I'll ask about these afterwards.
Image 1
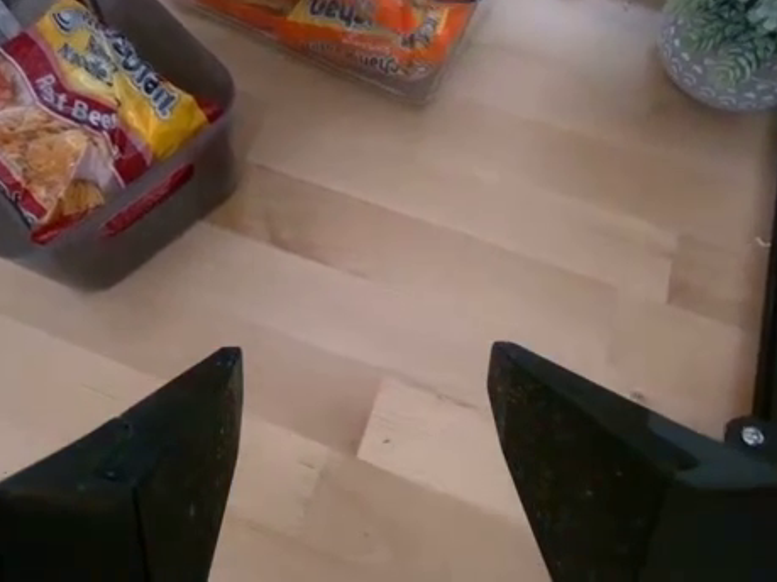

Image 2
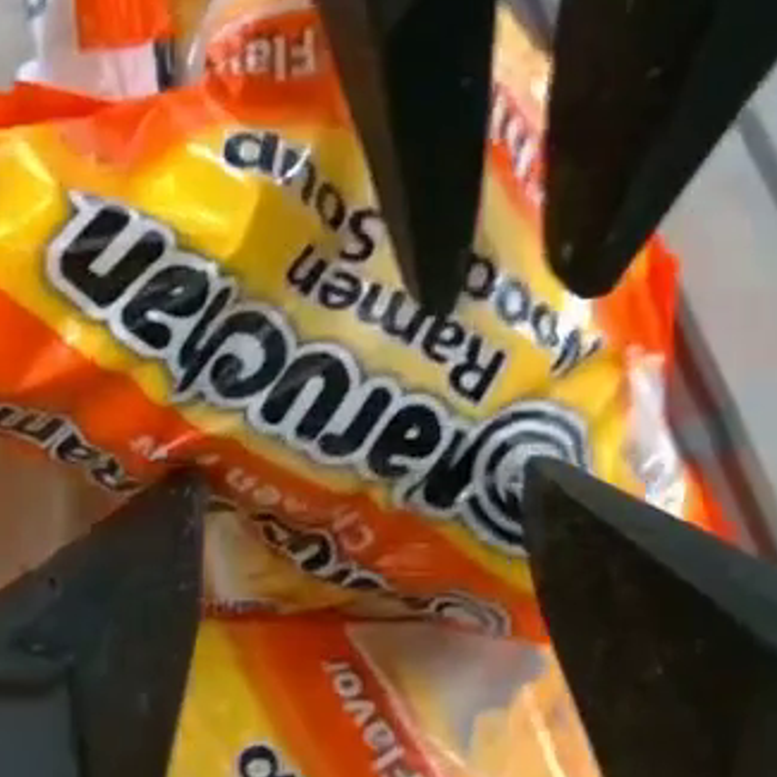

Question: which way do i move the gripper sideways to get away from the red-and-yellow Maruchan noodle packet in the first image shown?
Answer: right

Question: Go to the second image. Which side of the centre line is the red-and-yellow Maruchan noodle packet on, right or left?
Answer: left

